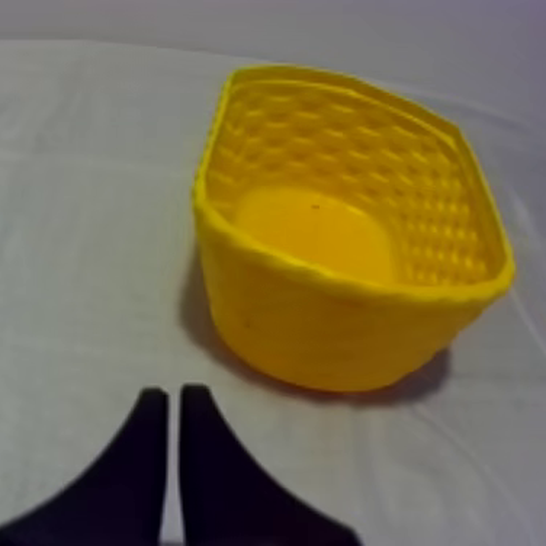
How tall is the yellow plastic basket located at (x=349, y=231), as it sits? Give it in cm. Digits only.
10.2
